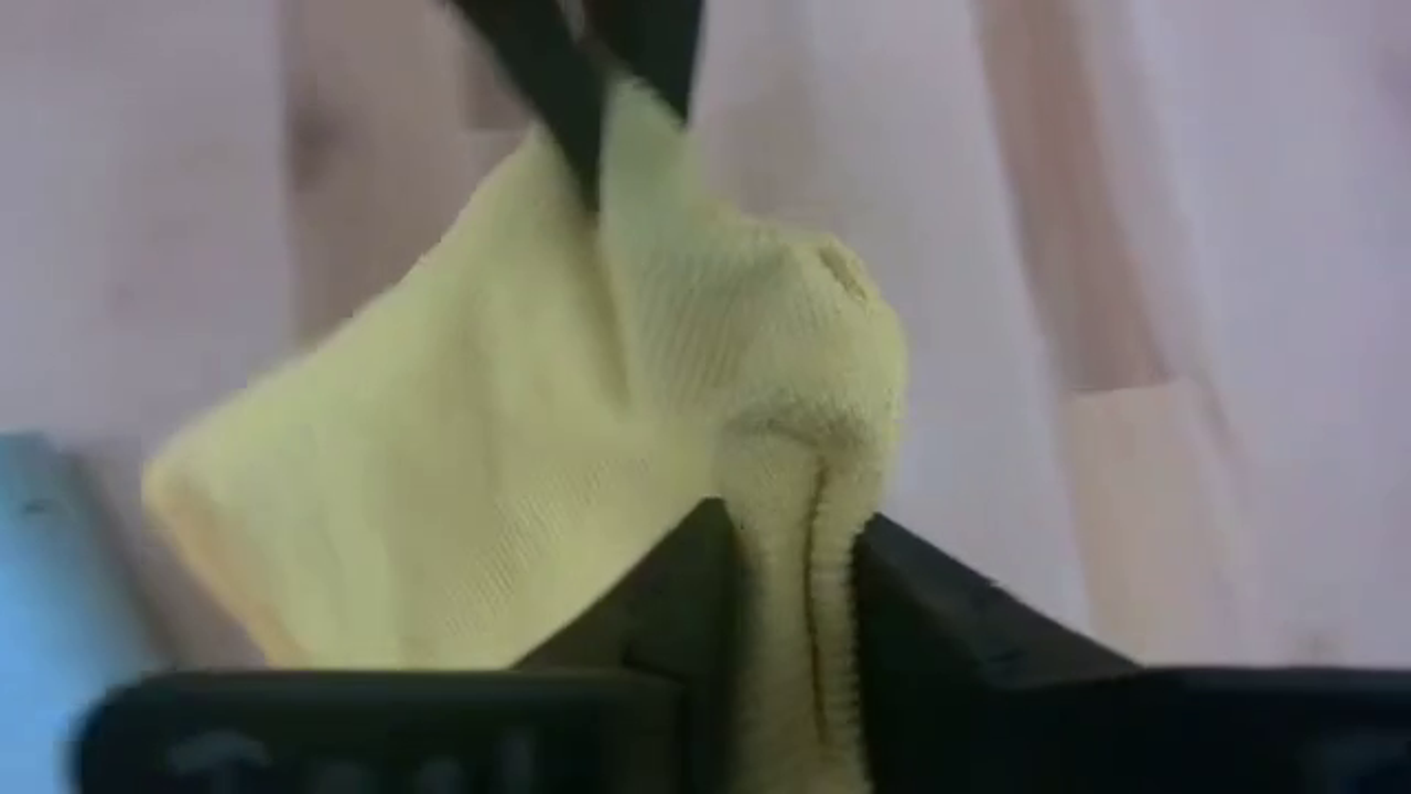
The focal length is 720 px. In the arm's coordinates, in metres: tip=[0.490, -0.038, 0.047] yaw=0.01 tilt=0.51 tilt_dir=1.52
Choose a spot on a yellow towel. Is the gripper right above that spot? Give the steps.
Yellow towel: pixel (805, 497)
Spot straight below the gripper: (775, 521)
Gap right in the picture ~ 0.003 m
Gap up in the picture ~ 0.003 m
Picture right, in the arm's axes = (cos(yaw), sin(yaw)) = (cos(0.01), sin(0.01)) = (1.000, 0.010)
Picture up, in the arm's axes = (-sin(yaw), cos(yaw)) = (-0.010, 1.000)
Move = gap right * picture right + gap up * picture up = 0.003 * (1.000, 0.010) + 0.003 * (-0.010, 1.000) = (0.003, 0.003) m
New position = tip + move = (0.490, -0.038) + (0.003, 0.003) = (0.493, -0.035) m
Length of the move = sqrt(0.003**2 + 0.003**2) = 0.004 m
Lined up (within 0.02 m)? 0.004 < 0.02, so yes
